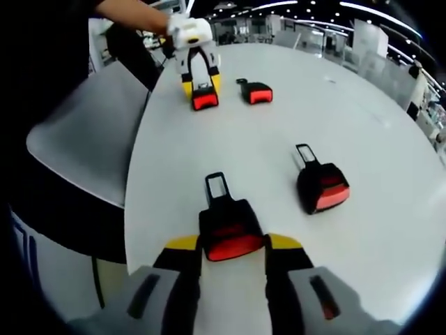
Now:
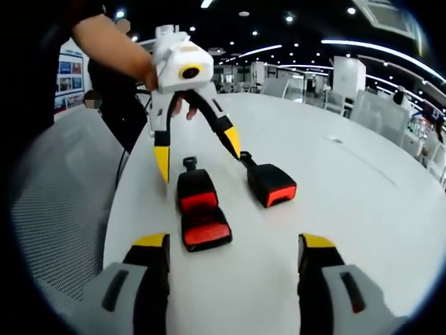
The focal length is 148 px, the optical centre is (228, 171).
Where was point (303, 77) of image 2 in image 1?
[323, 34]
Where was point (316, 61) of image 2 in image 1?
[336, 20]
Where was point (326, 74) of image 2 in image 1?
[346, 34]
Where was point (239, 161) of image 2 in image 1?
[237, 84]
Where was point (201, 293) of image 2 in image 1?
[199, 145]
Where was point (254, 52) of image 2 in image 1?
[267, 6]
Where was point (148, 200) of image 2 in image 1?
[171, 109]
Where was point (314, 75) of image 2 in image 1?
[334, 33]
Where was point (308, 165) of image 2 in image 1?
[294, 89]
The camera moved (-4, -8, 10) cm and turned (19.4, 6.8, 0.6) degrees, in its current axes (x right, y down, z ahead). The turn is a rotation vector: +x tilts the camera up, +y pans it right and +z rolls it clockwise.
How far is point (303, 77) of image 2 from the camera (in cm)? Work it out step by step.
Same point in image 1: (323, 34)
Lens distortion: too large to triangulate
Depth ≈ 442.4 cm
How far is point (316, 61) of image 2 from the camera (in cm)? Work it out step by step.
Same point in image 1: (336, 20)
Lens distortion: too large to triangulate
Depth ≈ 383.9 cm
